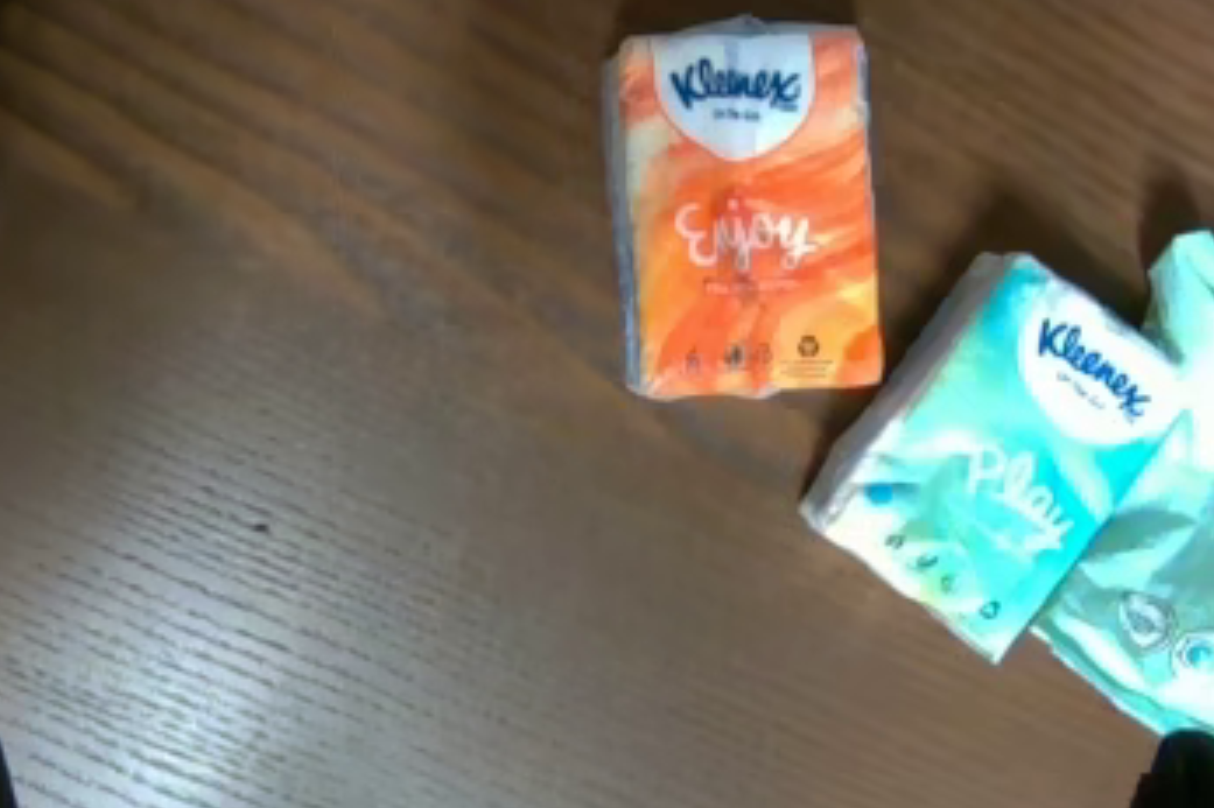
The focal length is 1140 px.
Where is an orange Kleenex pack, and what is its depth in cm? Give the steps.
Location: (739, 96)
Edges: (731, 23), (753, 393)
Size in pixels = sqrt((753 - 731)^2 + (393 - 23)^2) = 371 px
True size ≈ 7.5 cm
Distance from the camera = focal length * true size / size in pixels = 1140 * 7.5 / 371 = 23.0 cm
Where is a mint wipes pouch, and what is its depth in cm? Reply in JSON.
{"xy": [1191, 620], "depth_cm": 24.7}
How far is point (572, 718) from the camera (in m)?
0.268
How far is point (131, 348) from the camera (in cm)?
25.2
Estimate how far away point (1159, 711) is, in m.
0.252
